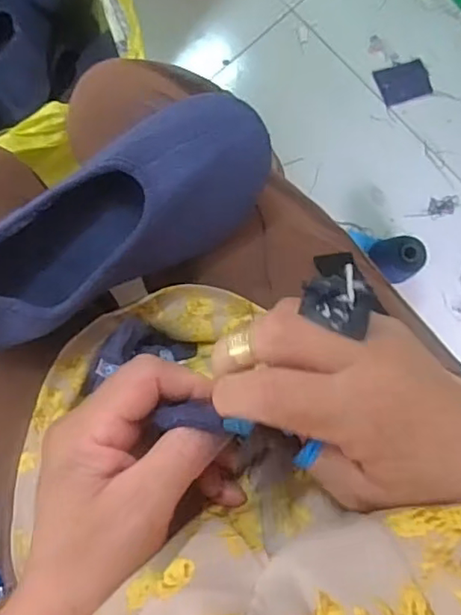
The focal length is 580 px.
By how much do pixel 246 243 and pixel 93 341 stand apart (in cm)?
13.4

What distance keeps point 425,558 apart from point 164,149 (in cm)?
27.2

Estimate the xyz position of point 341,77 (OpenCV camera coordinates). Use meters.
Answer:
(0.178, -0.369, 0.919)

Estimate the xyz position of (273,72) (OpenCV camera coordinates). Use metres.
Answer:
(0.070, -0.381, 0.923)

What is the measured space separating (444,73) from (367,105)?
0.135 metres

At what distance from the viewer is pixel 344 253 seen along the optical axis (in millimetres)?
423

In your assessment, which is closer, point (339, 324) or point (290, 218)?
point (339, 324)

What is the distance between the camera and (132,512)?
22.9 centimetres

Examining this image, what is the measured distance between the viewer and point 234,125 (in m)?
0.358

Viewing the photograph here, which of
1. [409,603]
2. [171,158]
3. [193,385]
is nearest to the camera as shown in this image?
[409,603]

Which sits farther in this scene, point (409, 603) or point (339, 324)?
point (339, 324)

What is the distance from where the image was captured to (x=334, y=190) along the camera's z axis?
0.909 m

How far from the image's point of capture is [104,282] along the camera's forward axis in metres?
0.373

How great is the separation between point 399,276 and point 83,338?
0.542 meters

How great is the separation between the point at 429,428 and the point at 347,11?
872 mm

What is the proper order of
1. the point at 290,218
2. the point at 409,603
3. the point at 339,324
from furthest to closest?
the point at 290,218, the point at 339,324, the point at 409,603

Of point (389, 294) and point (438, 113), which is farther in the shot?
point (438, 113)

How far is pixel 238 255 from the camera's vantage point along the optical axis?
0.408 meters

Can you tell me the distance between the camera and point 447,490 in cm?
23.5

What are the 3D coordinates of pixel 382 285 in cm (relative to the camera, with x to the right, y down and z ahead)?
(11.2, -1.7, 43.5)

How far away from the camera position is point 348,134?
2.993 ft

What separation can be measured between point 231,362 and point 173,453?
4.4 cm

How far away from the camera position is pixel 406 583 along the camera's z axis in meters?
0.199
